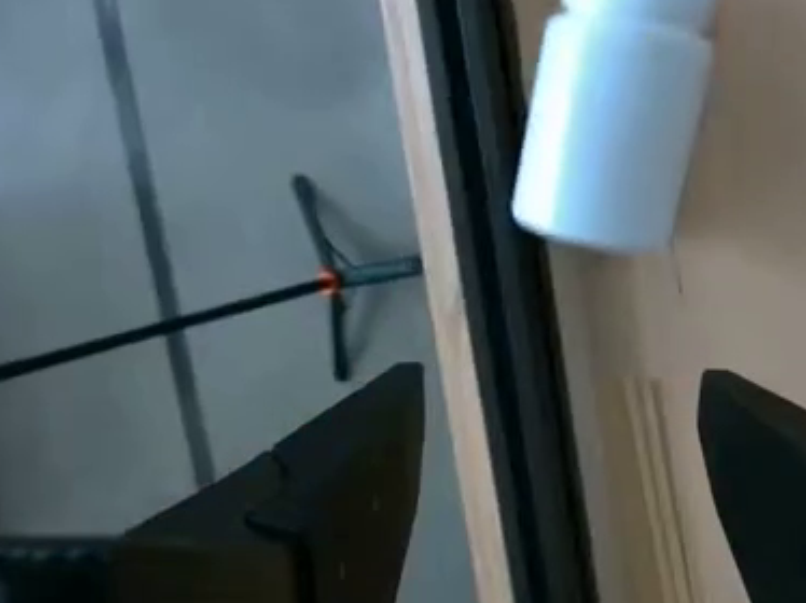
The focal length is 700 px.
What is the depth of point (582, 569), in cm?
21.8
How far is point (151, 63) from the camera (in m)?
1.46
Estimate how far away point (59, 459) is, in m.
1.93
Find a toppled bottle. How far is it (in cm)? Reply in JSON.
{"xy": [617, 85], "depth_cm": 15.3}
